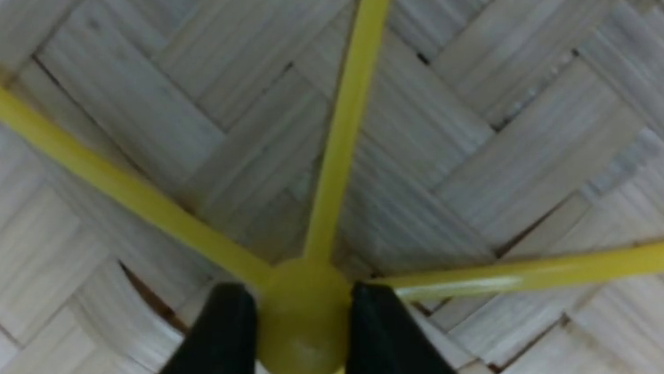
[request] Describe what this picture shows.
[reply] A close-up of dark gripper fingertips on either side of a rounded yellow piece, with yellow rods spreading out from it over a pale woven surface.
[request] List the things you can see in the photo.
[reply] There is a woven surface of flat pale strips, a yellow rounded piece with thin yellow rods, and two dark gripper fingertips.
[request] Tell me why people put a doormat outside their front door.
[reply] People use a doormat to wipe dirt and water off their shoes before going inside.
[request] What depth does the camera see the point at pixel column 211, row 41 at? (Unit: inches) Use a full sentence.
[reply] In this image, the depth of the point at pixel column 211, row 41 is roughly 5.0 in.
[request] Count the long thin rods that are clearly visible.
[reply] Three long thin rods are clearly visible.
